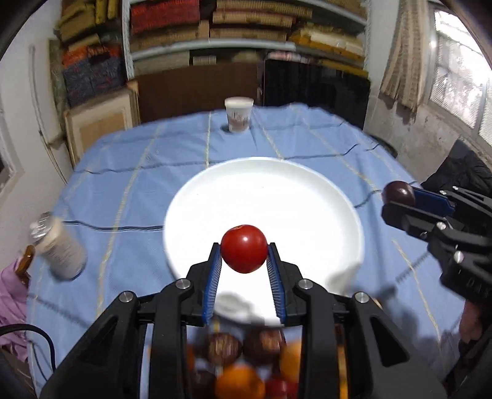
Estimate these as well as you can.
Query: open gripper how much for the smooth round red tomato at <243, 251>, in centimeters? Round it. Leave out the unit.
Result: 3
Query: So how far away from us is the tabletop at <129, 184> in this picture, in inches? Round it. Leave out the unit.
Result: 13
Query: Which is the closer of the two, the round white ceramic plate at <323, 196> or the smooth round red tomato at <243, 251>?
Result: smooth round red tomato
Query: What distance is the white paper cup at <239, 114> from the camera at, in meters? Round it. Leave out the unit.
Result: 0.43
